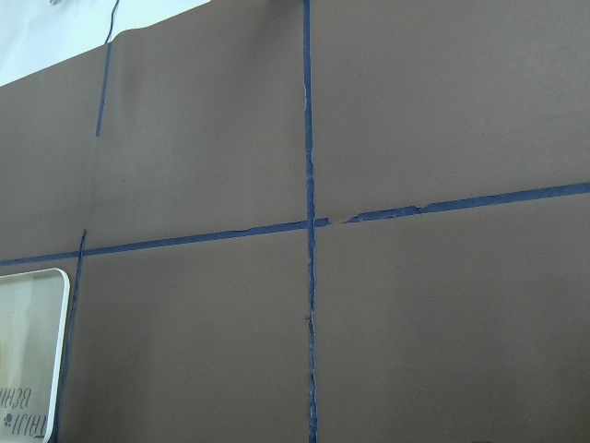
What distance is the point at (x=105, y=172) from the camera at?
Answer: 705 mm
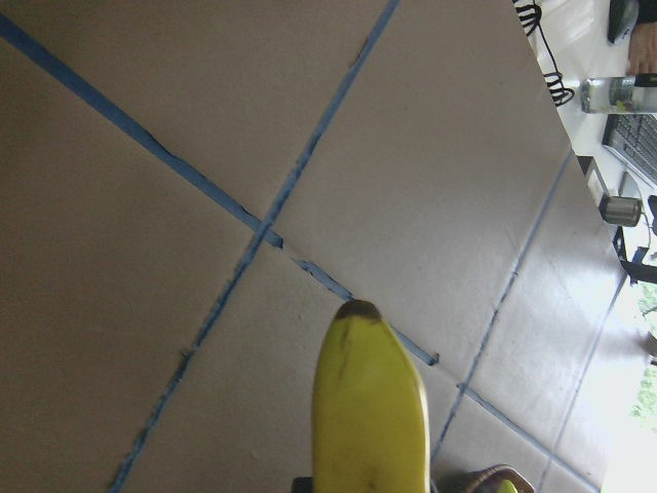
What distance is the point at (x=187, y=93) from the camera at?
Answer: 301 mm
